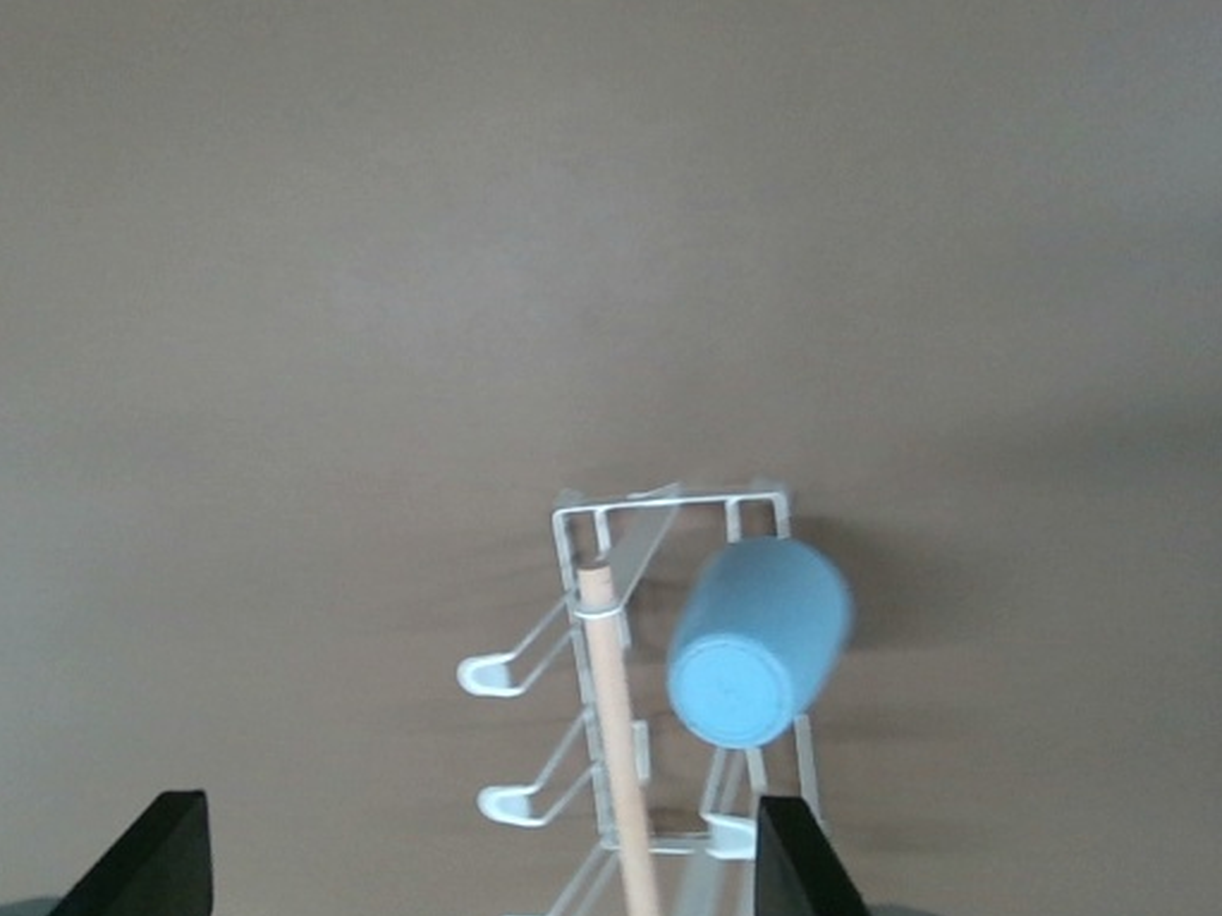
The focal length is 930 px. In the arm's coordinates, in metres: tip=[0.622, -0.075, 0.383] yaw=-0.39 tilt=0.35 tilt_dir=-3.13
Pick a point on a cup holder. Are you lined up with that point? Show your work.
Cup holder: pixel (654, 730)
Spot straight below the gripper: (740, 463)
Offset right in the picture ≈ -0.049 m
Offset up in the picture ≈ -0.173 m
Picture right, in the arm's axes = (cos(yaw), sin(yaw)) = (cos(-0.39), sin(-0.39)) = (0.925, -0.380)
Picture up, in the arm's axes = (-sin(yaw), cos(yaw)) = (0.380, 0.925)
Move = offset right × picture right + offset up × picture up = -0.049 × (0.925, -0.380) + (-0.173) × (0.380, 0.925) = (-0.111, -0.141) m
New position = tip + move = (0.622, -0.075) + (-0.111, -0.141) = (0.511, -0.216) m
Distance to move = √((-0.111)² + (-0.141)²) = 0.179 m
Lined up (within 0.02 m)? 0.179 ≥ 0.02, so no
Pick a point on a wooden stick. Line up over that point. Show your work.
Wooden stick: pixel (622, 821)
Spot straight below the gripper: (740, 463)
Offset right in the picture ≈ -0.026 m
Offset up in the picture ≈ -0.128 m
Picture right, in the arm's axes = (cos(yaw), sin(yaw)) = (cos(-0.39), sin(-0.39)) = (0.925, -0.380)
Picture up, in the arm's axes = (-sin(yaw), cos(yaw)) = (0.380, 0.925)
Move = offset right × picture right + offset up × picture up = -0.026 × (0.925, -0.380) + (-0.128) × (0.380, 0.925) = (-0.073, -0.109) m
New position = tip + move = (0.622, -0.075) + (-0.073, -0.109) = (0.549, -0.184) m
Distance to move = √((-0.073)² + (-0.109)²) = 0.131 m
Lined up to begin with (within 0.02 m)? 0.131 ≥ 0.02, so no
